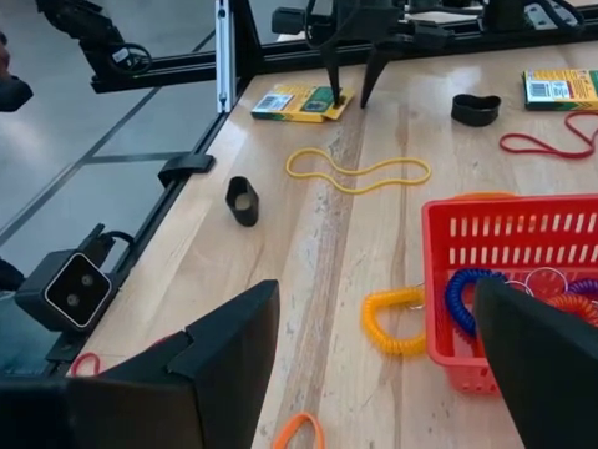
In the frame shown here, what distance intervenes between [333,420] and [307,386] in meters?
0.027

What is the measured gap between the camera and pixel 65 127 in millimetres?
2801

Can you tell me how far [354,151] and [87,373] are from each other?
11.79 inches

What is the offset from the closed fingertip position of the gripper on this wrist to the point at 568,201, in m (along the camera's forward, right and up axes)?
(0.124, 0.144, 0.033)

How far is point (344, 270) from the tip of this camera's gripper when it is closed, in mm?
201

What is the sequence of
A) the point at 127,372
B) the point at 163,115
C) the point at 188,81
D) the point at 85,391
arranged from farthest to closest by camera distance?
the point at 163,115, the point at 188,81, the point at 127,372, the point at 85,391

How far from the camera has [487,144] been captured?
14.91 inches

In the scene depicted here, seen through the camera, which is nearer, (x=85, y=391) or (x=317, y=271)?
(x=85, y=391)

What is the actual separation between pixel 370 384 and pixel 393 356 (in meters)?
0.023

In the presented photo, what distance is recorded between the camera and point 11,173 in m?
2.455

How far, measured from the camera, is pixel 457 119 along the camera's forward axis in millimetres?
415

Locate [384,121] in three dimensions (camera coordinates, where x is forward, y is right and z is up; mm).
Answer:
(449, 97, 116)

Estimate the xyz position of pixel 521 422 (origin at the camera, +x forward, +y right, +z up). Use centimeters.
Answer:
(8.0, 4.7, -4.2)

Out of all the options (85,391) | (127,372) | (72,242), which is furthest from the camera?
(72,242)

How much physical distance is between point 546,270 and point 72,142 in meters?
2.857

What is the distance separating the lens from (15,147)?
2722mm

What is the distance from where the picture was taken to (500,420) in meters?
0.206

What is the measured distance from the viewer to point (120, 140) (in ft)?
8.187

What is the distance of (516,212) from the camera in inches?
9.57

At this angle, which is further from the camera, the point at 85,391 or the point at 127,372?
the point at 127,372

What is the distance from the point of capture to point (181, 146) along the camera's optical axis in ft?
7.450

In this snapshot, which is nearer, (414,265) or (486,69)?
(414,265)

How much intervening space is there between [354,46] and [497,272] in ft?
1.384

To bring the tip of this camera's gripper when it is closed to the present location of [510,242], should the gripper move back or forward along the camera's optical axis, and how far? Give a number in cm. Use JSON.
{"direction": "forward", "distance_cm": 14.9}

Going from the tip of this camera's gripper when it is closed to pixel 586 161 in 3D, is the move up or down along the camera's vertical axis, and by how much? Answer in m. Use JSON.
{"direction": "up", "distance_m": 0.074}

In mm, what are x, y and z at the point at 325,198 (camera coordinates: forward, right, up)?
(373, 26, 24)

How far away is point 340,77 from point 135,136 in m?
2.204
